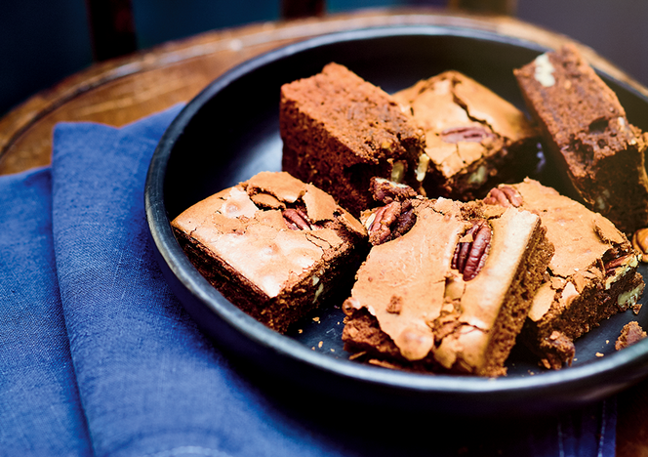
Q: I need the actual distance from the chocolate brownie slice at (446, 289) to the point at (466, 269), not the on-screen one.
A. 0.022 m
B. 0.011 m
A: B. 0.011 m
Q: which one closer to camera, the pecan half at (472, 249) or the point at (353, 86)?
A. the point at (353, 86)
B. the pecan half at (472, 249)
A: B. the pecan half at (472, 249)
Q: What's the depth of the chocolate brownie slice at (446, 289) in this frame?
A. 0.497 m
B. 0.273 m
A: B. 0.273 m
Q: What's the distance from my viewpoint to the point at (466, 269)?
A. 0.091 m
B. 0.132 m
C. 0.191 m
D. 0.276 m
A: D. 0.276 m
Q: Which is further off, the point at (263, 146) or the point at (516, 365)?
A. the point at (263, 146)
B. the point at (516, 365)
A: A. the point at (263, 146)
